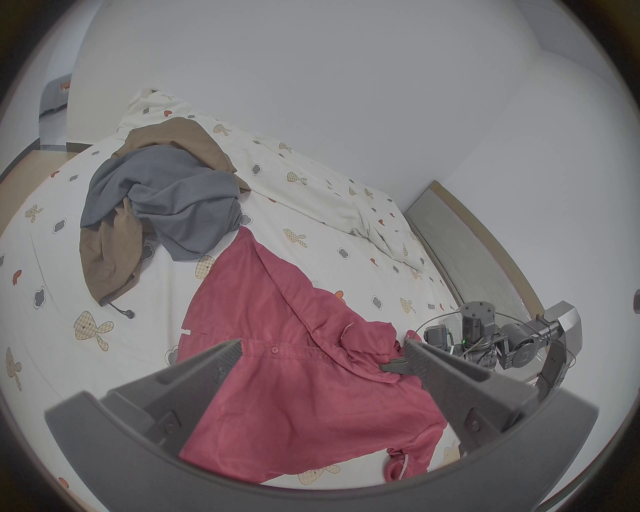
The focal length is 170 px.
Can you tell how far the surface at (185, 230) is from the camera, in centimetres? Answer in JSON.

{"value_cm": 26.6}

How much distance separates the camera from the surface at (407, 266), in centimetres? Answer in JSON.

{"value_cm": 77.9}

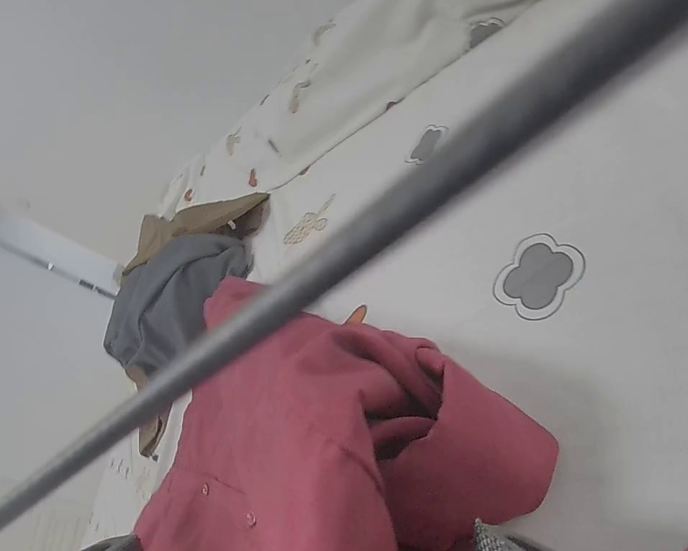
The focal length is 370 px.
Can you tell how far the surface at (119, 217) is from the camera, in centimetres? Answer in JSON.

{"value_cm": 167.6}

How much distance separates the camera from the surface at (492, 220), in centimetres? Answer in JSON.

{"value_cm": 22.3}

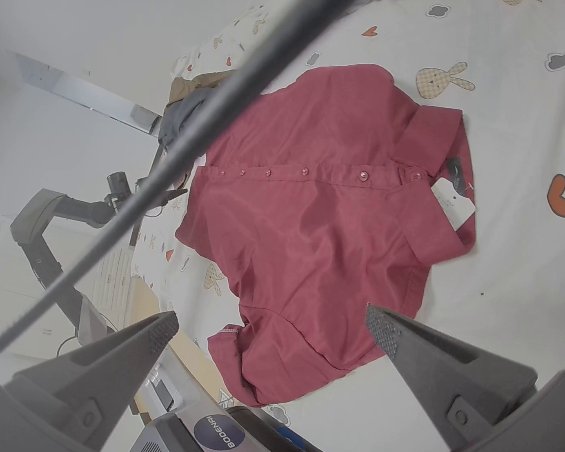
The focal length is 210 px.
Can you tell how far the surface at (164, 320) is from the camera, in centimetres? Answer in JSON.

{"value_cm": 7.8}

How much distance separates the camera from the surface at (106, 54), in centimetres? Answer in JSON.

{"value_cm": 103.3}

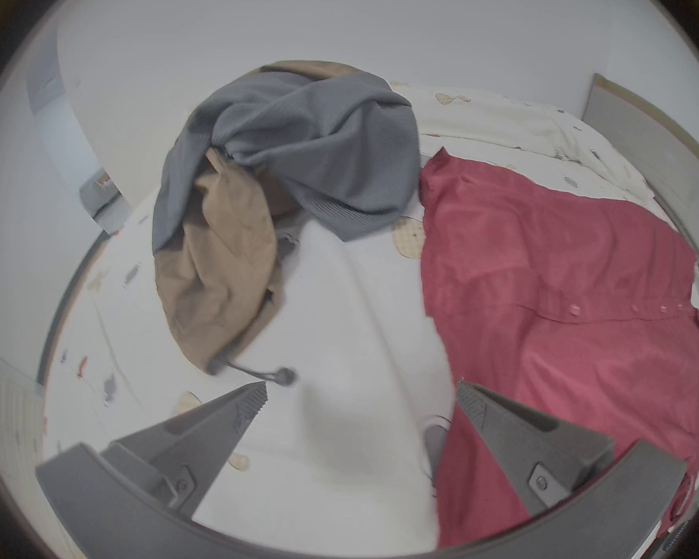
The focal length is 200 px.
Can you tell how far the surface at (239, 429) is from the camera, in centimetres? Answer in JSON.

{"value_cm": 6.6}

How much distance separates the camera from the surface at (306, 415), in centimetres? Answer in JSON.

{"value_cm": 11.2}

